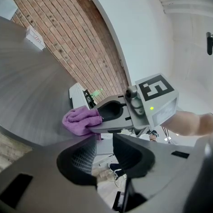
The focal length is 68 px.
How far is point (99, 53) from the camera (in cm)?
73.4
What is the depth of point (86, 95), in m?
0.37
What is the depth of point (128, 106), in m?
0.14
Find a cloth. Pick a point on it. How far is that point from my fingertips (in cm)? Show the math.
Where the fingertips would meet: pixel (109, 132), depth ≈ 11.0 cm
Cloth: pixel (79, 121), depth ≈ 13.1 cm
Forward = object depth - fingertip depth = 13.1 - 11.0 = 2.1 cm
Right of the fingertips ≈ -5.8 cm
Down from the fingertips ≈ -1.2 cm
Total distance = √(forward² + right² + down²) = √(2.1² + (-5.8)² + (-1.2)²) = 6.3 cm
